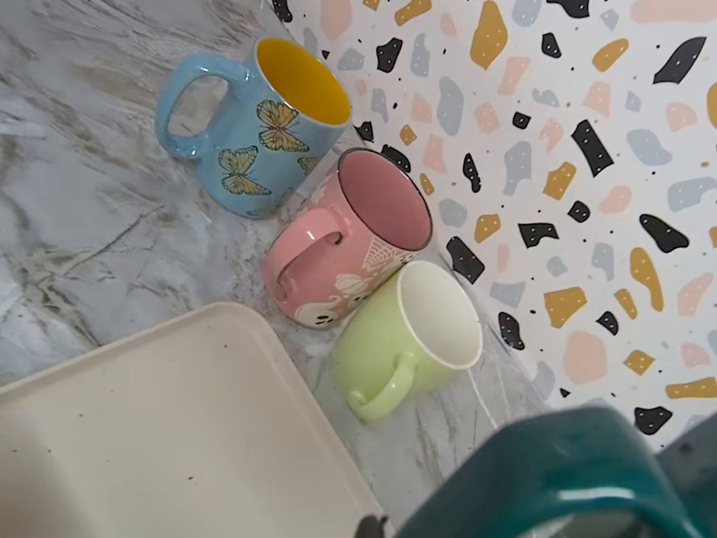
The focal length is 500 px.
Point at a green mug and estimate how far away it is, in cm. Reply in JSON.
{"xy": [407, 340], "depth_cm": 32.8}
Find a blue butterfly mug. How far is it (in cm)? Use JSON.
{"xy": [253, 125], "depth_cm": 35.9}
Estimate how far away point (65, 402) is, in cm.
26.6
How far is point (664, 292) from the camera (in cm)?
52.4
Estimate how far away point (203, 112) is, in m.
0.459
